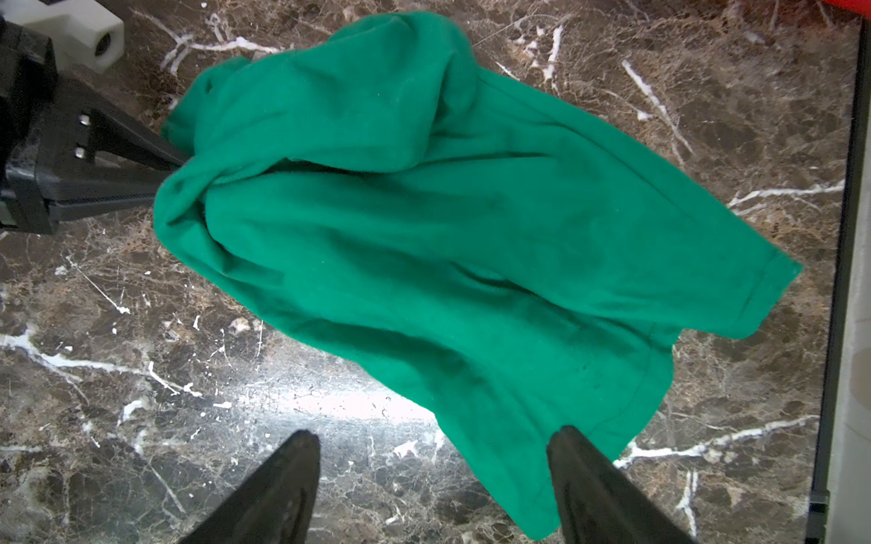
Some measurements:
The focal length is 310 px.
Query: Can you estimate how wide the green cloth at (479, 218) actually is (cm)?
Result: 23.2 centimetres or so.
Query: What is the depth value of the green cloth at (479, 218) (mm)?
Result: 224 millimetres from the camera.
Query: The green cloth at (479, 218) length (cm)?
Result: It comes to about 38.5 centimetres.
